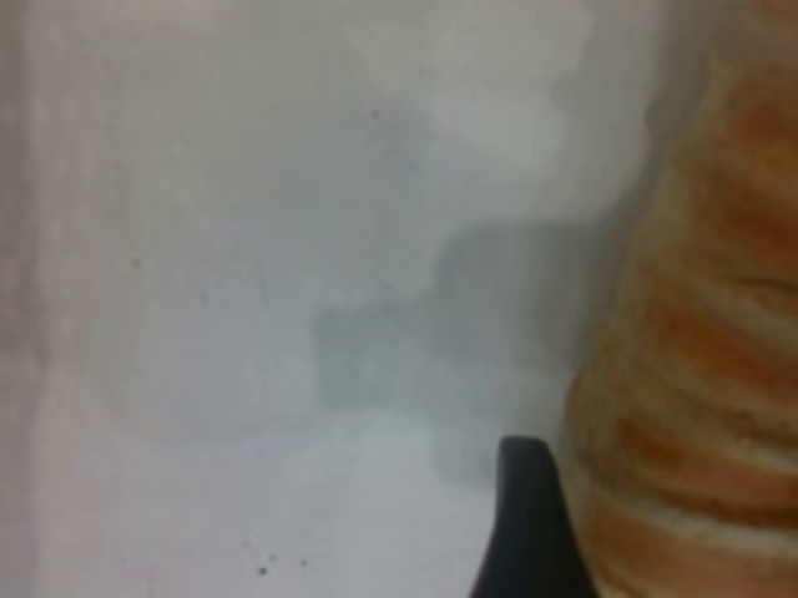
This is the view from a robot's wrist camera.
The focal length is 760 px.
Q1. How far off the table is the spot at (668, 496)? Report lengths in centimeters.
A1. 3.8 cm

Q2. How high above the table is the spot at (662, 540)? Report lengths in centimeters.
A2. 4.0 cm

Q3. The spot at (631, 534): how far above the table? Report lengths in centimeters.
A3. 3.8 cm

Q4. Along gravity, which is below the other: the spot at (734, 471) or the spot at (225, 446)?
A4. The spot at (225, 446)

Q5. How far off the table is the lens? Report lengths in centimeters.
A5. 12.8 cm

